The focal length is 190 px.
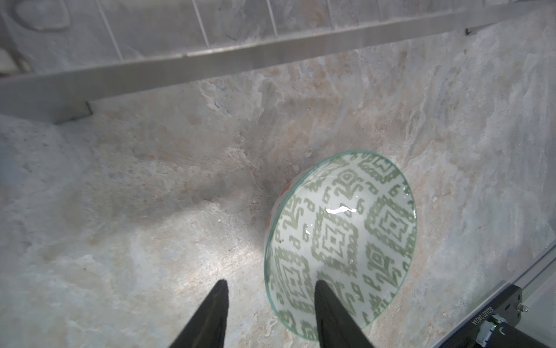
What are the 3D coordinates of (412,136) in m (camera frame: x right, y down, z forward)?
(0.151, -0.042, 0.211)

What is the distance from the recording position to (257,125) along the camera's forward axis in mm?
152

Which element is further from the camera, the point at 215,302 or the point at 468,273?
the point at 468,273

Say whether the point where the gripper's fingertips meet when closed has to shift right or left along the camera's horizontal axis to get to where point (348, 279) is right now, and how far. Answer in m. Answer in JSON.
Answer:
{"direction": "right", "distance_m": 0.065}

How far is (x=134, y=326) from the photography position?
0.457 ft

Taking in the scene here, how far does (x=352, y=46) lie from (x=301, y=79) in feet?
0.193

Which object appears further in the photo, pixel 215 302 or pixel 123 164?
pixel 123 164

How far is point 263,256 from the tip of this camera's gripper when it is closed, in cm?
7.5

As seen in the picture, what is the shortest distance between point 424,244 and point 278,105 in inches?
9.53

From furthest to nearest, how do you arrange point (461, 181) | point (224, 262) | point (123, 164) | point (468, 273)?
1. point (468, 273)
2. point (461, 181)
3. point (224, 262)
4. point (123, 164)

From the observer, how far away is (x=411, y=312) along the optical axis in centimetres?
25.0

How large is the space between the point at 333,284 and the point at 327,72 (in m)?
0.169

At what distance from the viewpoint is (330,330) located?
7.1 centimetres

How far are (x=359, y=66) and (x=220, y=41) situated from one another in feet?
0.402

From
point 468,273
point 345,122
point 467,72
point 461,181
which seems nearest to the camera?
point 345,122

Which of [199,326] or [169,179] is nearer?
[199,326]

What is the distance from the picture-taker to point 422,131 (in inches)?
8.49

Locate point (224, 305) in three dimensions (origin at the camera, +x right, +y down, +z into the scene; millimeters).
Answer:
(-22, 53, 87)

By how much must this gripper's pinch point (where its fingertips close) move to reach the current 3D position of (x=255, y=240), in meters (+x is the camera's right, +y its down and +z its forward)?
(-0.015, -0.002, 0.070)

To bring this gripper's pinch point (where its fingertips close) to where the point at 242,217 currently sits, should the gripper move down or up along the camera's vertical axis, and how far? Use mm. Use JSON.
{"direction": "up", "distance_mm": 22}

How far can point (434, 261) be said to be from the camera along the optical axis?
254mm

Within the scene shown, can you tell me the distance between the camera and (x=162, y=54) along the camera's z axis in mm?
125

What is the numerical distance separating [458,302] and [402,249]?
24.8 cm

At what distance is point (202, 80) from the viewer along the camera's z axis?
0.442 feet

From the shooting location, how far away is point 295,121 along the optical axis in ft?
0.532

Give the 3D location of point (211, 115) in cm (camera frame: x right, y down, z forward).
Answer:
(-4.5, -4.2, 13.9)

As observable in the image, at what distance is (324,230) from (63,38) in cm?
21.3
